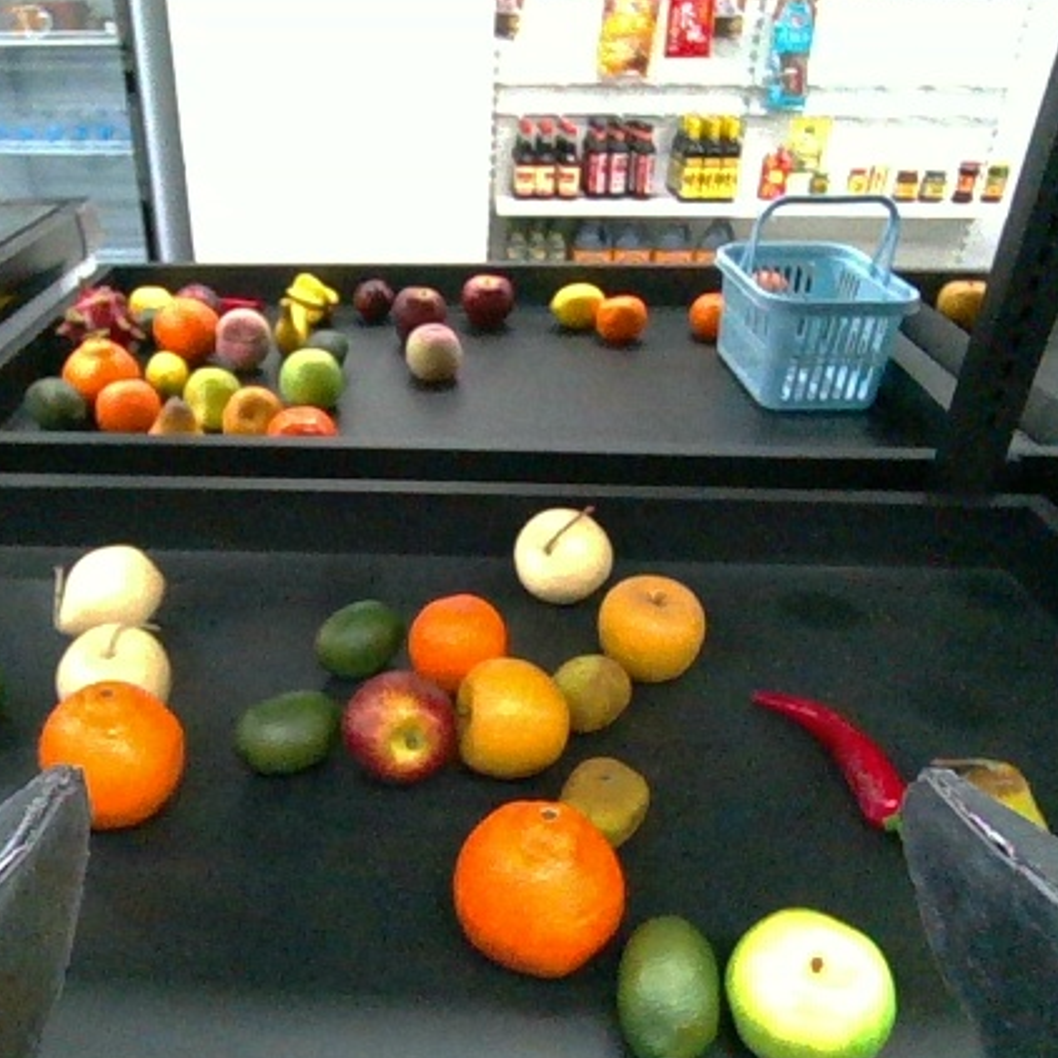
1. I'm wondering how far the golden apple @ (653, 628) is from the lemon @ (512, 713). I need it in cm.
16.5 centimeters
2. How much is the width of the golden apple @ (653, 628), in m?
0.084 meters
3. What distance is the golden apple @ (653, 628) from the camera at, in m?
0.785 meters
